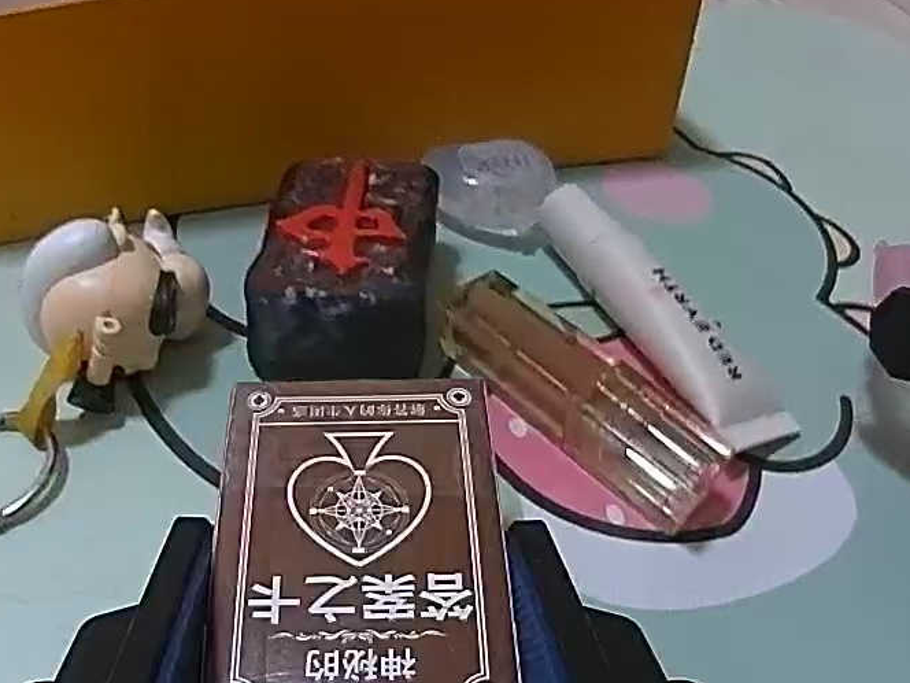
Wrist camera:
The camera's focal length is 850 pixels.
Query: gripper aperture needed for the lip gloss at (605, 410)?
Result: Approximately 2 cm.
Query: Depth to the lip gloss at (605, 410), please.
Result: Somewhere near 16 cm.
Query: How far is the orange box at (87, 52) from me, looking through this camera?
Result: About 19 cm from the camera.
